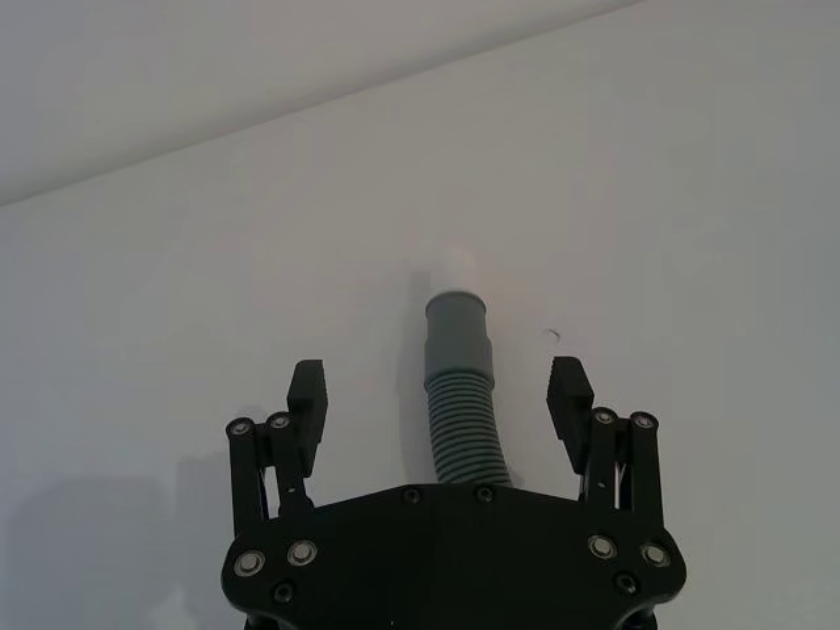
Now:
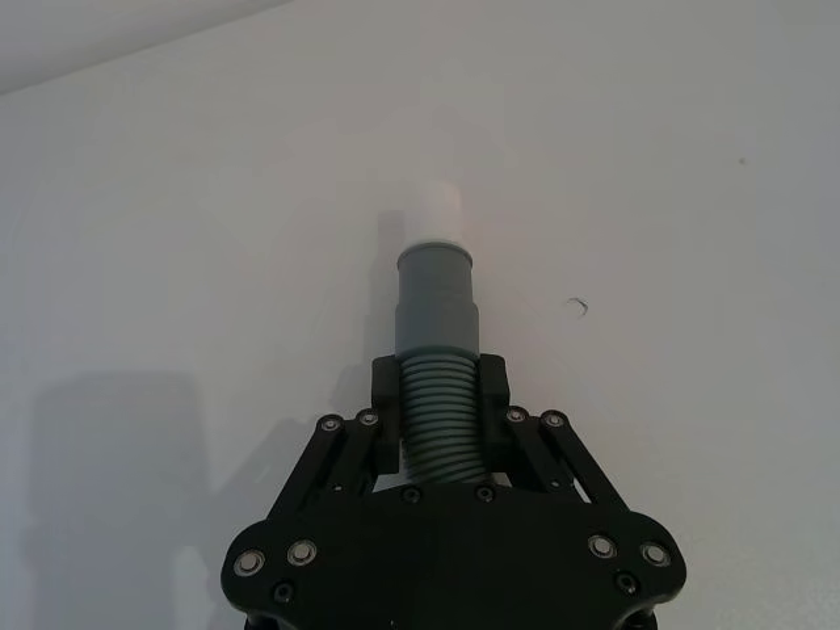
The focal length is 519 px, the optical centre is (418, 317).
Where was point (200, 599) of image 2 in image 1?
hidden
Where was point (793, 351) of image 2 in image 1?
[726, 375]
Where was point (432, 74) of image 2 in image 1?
[431, 170]
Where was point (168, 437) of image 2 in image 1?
[221, 461]
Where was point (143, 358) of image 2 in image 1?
[199, 398]
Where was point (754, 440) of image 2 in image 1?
[699, 445]
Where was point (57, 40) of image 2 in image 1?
[130, 149]
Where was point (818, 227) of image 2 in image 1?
[740, 280]
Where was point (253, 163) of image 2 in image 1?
[288, 241]
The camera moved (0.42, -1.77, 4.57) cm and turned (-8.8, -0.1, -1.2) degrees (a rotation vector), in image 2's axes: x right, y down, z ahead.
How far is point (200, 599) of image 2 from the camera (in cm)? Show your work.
Match in image 1: hidden, so can't triangulate
Estimated depth: about 16.3 cm
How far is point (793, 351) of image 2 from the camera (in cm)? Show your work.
Match in image 1: (726, 375)
Lens distortion: small
Without the rotation = (726, 375) rotated by (8.8, 0.1, 1.2) degrees = (725, 301)
Shift in x = 725 - 793 = -68 px
Pixels from centre = 725 - 418 = 307 px
Depth = (focal length * move right - pixels from centre * move ahead) / shift = (519 * 0.42 - 307 * 4.57) / (-68) = (217.98 - 1402.99) / (-68) = -1185.01 / (-68) = 17.4 cm
